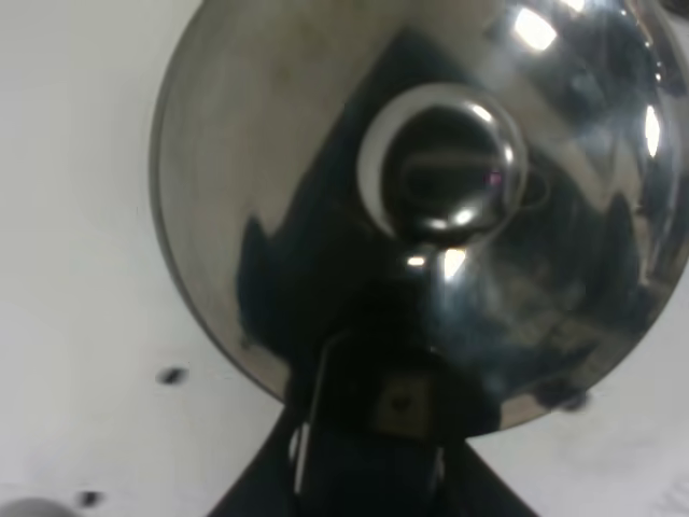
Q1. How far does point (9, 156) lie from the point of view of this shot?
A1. 12.2 inches

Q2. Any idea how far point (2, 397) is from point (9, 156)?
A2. 4.5 inches

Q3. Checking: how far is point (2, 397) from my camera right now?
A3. 12.5 inches

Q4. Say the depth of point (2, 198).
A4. 12.3 inches

